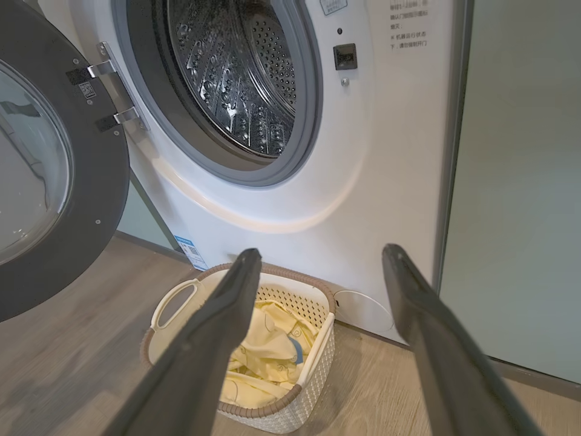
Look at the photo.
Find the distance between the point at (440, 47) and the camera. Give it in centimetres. 20.6 centimetres.
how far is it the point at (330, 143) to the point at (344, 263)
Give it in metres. 0.183 metres.
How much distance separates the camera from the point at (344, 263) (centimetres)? 43.3 centimetres.
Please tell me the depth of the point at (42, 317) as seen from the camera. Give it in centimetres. 85.0 centimetres.
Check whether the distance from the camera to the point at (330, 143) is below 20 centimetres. No.
